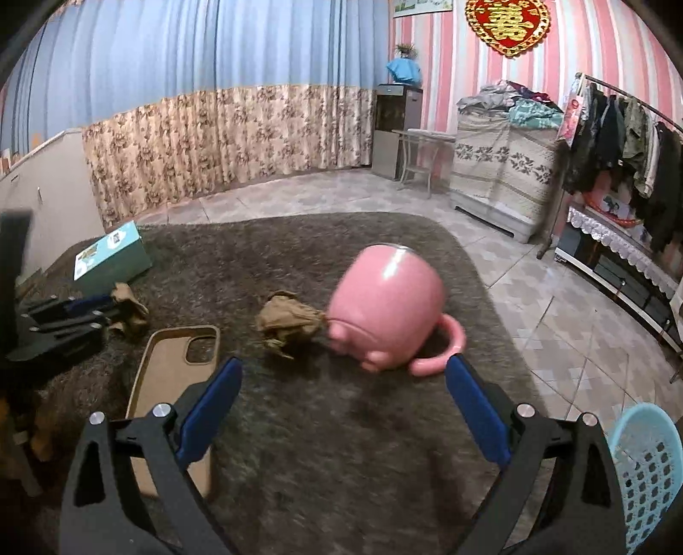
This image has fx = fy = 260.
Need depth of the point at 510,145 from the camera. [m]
roughly 1.313 metres
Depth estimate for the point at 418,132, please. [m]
roughly 2.016 metres
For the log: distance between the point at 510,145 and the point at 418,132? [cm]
roughly 92.8 centimetres
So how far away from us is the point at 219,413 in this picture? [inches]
roughly 3.2 inches
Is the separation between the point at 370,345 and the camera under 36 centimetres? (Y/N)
Y
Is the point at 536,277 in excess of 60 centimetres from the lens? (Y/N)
Y
